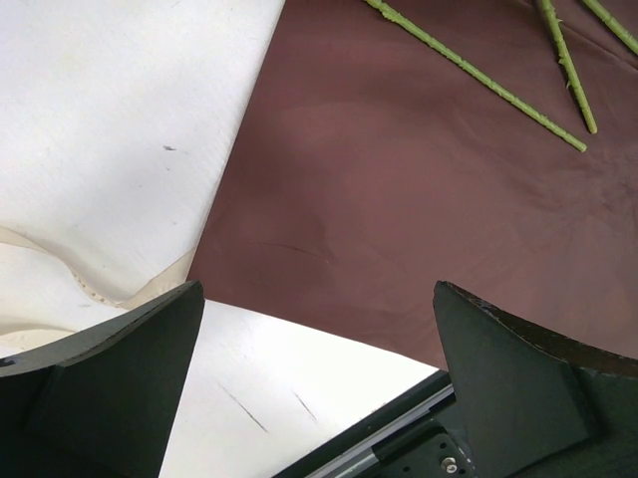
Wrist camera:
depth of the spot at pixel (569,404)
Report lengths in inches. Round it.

3in.

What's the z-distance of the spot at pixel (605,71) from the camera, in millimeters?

279mm.

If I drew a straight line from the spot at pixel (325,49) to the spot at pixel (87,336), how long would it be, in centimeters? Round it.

22cm.

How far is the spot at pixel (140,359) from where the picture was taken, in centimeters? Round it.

10cm.

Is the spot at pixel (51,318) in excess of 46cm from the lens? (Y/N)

N.

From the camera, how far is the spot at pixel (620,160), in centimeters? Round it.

30cm.

